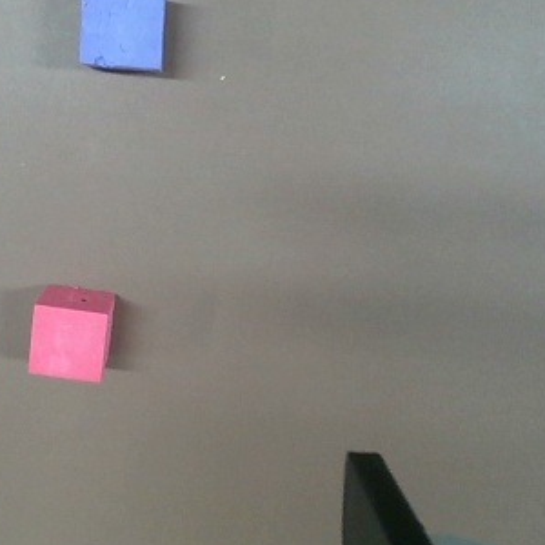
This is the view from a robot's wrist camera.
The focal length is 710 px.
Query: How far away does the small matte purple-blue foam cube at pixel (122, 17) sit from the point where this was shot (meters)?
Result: 0.518 m.
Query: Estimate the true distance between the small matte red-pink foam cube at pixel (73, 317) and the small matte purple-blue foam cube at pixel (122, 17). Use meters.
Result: 0.235 m.
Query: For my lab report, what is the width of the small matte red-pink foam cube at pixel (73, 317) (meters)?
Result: 0.063 m.
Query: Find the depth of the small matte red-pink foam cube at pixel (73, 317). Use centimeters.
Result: 56.3 cm.
